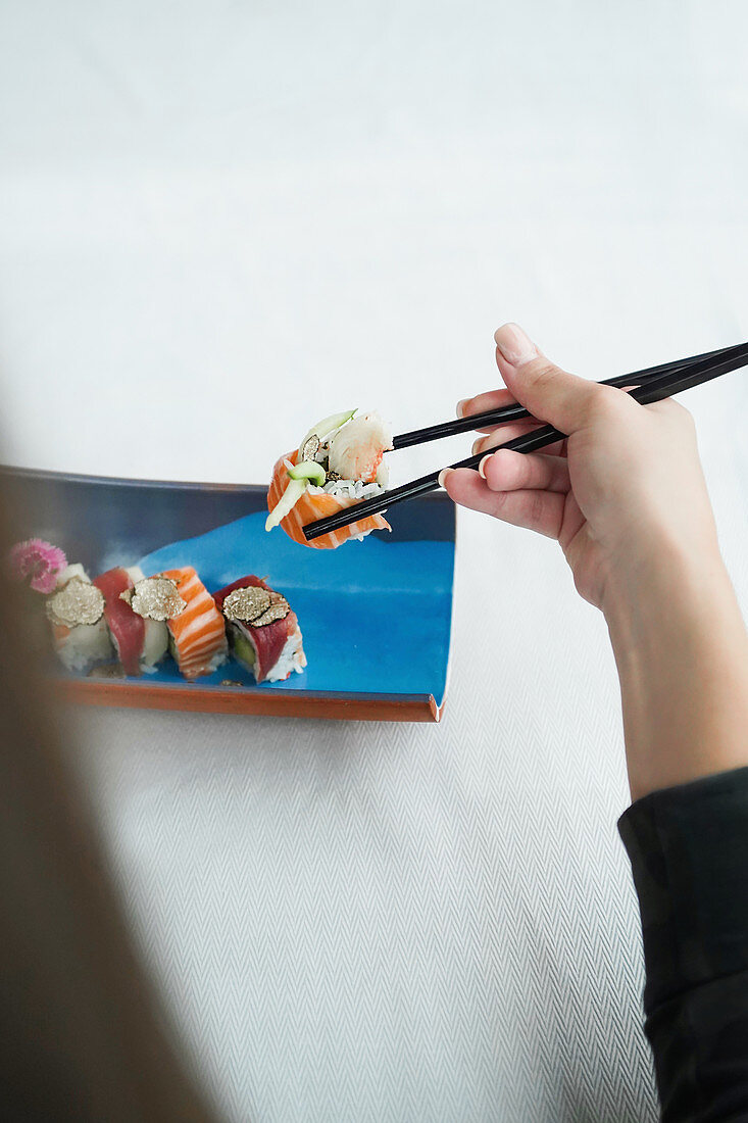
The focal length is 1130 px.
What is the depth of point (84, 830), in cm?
18.3
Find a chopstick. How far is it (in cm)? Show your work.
Location: (543, 435)
Endpoints: (307, 532), (745, 350)
Span in the image = √((745 − 307)² + (532 − 350)²) = 474 px
Actual span ≈ 19.5 cm
Depth = focal length × actual span ÷ span in the image = 1130 × 19.5 ÷ 474 = 46.5 cm
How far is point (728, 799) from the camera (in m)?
0.344
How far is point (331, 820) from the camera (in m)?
0.531
